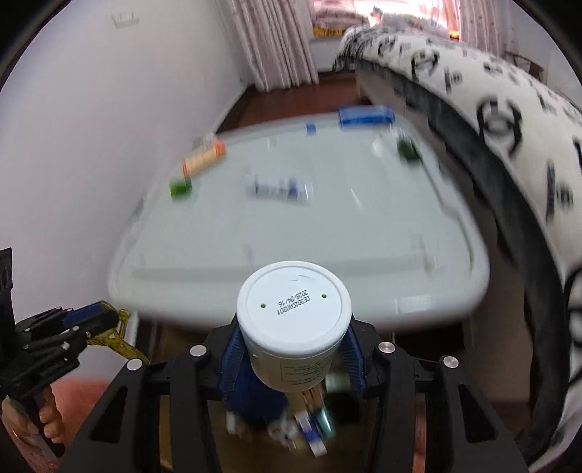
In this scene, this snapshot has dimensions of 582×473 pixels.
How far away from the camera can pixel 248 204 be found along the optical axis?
0.362 metres

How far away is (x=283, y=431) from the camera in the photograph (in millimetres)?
432

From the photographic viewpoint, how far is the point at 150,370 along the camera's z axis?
0.215ft

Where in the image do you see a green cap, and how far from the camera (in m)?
(180, 187), 0.422 m

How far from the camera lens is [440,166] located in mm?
310

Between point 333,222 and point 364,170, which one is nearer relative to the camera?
point 333,222

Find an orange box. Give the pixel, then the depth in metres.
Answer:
[204,160], 0.451 metres

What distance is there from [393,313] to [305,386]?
15.8 cm

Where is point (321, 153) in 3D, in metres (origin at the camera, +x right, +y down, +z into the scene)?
(0.054, -0.191, 0.396)

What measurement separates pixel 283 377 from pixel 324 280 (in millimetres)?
52

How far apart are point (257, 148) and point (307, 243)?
0.287 m

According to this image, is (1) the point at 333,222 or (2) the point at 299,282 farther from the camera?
(1) the point at 333,222

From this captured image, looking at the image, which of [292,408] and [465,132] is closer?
[465,132]

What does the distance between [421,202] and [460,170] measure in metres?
0.172

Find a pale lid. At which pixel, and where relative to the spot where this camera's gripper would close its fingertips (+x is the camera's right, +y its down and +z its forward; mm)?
(364,251), offset (88, -39, 143)

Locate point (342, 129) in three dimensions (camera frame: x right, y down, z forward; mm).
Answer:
(107, -271, 428)

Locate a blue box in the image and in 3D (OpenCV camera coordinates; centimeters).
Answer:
(366, 116), at (16.0, -30.0, 40.7)

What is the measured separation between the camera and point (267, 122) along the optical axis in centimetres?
135.9

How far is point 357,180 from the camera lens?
340 mm

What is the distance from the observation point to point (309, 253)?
0.947 feet

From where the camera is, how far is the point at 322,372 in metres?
0.103
